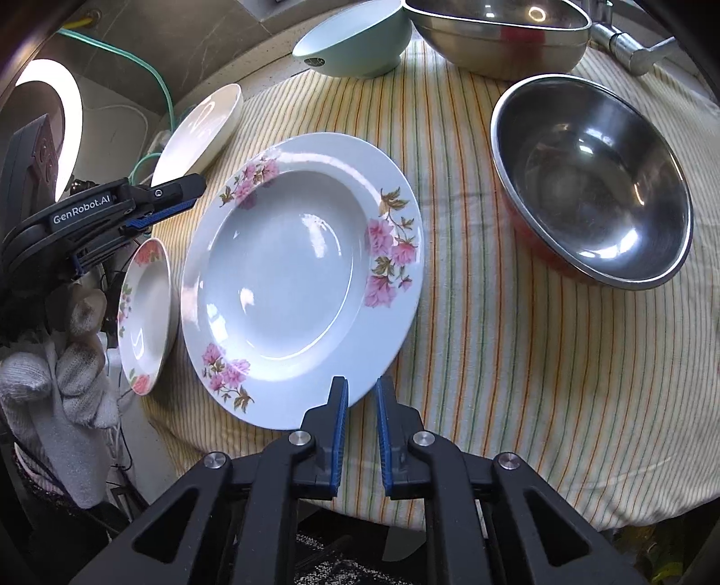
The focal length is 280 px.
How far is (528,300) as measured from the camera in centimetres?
12.8

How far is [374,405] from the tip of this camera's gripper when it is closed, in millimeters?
33

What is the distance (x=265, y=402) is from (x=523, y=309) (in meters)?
0.16

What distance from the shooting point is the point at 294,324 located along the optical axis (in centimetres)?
17.6

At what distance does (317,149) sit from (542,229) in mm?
148

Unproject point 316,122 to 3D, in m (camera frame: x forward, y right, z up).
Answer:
(0.197, -0.039, 0.164)

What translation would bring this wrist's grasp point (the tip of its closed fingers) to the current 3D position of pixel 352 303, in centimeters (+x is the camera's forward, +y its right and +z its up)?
(2.8, -0.6, 4.2)

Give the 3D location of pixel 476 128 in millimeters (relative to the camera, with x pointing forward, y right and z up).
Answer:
(143, 76, 122)

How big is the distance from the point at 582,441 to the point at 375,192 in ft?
0.61

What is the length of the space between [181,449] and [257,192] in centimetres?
30.5

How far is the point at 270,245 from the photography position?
190mm

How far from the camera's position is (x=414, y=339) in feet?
0.50

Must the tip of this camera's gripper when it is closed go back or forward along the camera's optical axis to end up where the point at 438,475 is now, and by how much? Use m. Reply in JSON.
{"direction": "back", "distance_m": 0.069}

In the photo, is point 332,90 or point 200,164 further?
point 200,164

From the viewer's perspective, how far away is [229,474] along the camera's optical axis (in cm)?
6.1

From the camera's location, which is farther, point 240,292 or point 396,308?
point 240,292

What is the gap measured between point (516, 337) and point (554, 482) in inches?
3.66

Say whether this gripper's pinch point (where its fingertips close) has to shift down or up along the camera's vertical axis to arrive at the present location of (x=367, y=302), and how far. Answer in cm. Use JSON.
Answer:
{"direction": "up", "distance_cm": 4.2}

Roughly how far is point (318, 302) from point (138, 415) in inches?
17.53

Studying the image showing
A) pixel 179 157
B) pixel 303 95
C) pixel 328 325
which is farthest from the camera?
pixel 179 157

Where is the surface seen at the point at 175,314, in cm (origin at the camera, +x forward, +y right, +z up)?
(23.0, -18.3, -0.1)

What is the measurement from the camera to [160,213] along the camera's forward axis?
14.8cm

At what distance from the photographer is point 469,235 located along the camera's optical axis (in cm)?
14.4

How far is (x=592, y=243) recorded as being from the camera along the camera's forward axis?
10.2 cm

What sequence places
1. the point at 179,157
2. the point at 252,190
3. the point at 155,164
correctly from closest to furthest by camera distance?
the point at 252,190
the point at 179,157
the point at 155,164

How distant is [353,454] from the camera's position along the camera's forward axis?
16.0 centimetres

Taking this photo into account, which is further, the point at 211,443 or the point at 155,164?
the point at 155,164
